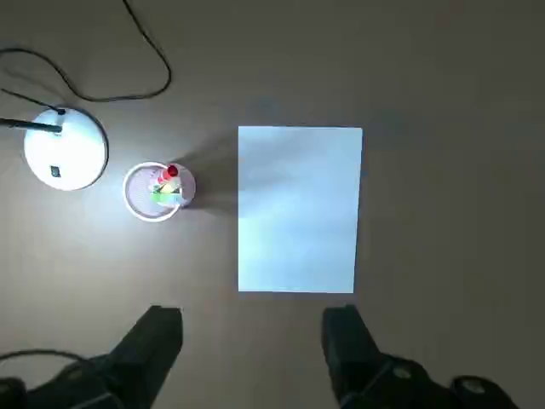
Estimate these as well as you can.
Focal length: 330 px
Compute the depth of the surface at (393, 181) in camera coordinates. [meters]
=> It's 0.576 meters away.
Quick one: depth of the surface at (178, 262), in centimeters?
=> 59.7 centimeters.
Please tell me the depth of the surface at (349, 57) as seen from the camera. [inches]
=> Estimated at 21.4 inches.
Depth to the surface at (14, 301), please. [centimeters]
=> 60.7 centimeters from the camera.
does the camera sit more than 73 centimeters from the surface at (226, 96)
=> no
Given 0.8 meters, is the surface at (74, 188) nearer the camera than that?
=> yes
